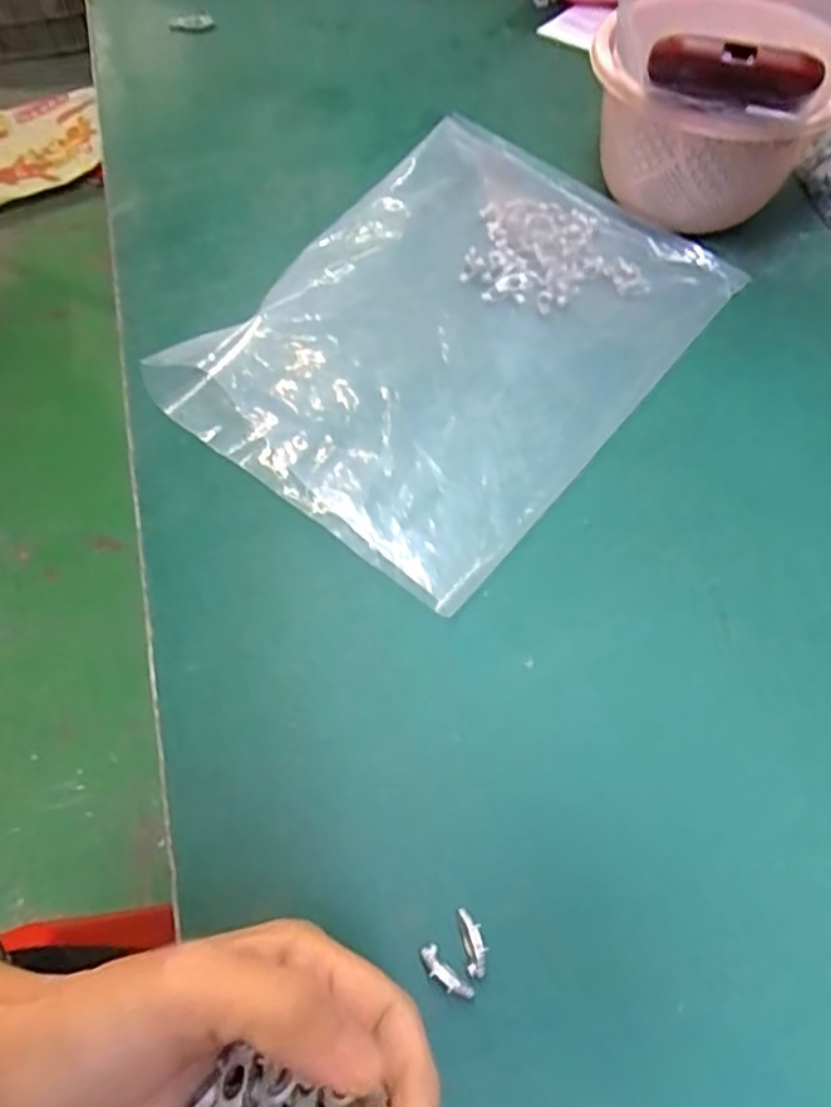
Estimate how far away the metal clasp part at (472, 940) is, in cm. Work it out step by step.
Opposite edges: (464, 908), (477, 981)
Actual span ≈ 2.6 cm
Span in pixels = √((477 − 464)² + (981 − 908)²) = 74 px
Focal length ≈ 720 px
Depth = focal length × actual span / span in pixels = 720 × 2.6 / 74 = 25.3 cm
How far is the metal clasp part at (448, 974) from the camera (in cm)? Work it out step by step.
Opposite edges: (422, 947), (469, 1000)
Actual span ≈ 2.4 cm
Span in pixels = √((469 − 422)² + (1000 − 947)²) = 71 px
Depth = focal length × actual span / span in pixels = 720 × 2.4 / 71 = 24.3 cm
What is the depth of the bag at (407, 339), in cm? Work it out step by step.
Opposite edges: (572, 178), (288, 504)
Actual span ≈ 23.4 cm
Span in pixels = √((572 − 288)² + (504 − 178)²) = 432 px
Depth = focal length × actual span / span in pixels = 720 × 23.4 / 432 = 39.0 cm
